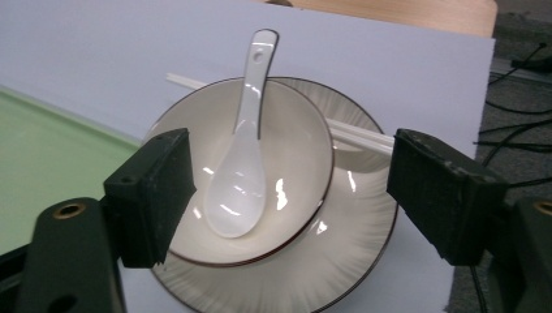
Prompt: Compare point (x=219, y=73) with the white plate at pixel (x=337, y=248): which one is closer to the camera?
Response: The white plate at pixel (x=337, y=248) is the nearer one.

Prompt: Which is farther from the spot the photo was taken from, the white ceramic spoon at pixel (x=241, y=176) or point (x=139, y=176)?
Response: The white ceramic spoon at pixel (x=241, y=176) lies farther out.

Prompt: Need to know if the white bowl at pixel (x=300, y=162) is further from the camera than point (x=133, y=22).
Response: no

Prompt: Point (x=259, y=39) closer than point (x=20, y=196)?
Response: yes

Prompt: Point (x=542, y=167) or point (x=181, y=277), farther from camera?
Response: It's point (x=542, y=167).

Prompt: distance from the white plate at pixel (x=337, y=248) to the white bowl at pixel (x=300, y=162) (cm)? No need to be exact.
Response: Estimated: 6 cm.

